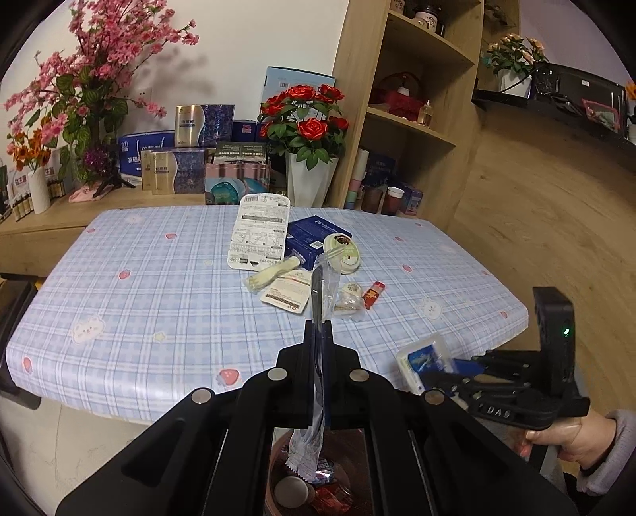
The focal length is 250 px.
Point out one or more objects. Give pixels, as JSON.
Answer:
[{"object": "clear wrapper", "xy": [324, 290]}]

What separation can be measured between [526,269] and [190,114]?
1267 mm

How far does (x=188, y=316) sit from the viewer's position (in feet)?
1.06

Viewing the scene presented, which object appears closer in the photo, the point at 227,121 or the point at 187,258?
the point at 187,258

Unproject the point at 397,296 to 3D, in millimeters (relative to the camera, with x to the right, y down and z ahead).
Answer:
(161, 64, 466)

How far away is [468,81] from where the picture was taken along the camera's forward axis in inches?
23.72

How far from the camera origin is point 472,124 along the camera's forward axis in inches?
27.45

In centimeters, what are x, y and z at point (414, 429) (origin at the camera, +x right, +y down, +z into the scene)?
(2.9, 4.9, 5.6)

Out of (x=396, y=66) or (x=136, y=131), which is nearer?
(x=136, y=131)

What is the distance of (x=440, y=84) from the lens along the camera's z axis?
73.9 cm

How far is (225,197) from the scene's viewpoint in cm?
68.3

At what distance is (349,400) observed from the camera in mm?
67

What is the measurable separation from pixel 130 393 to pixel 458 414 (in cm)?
32.9

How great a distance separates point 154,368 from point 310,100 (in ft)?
2.28

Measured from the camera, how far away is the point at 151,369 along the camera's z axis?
23.7cm

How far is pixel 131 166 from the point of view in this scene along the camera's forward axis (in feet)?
2.39

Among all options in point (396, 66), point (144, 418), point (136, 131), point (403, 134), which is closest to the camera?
point (144, 418)

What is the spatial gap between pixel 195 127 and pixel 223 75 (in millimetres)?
290
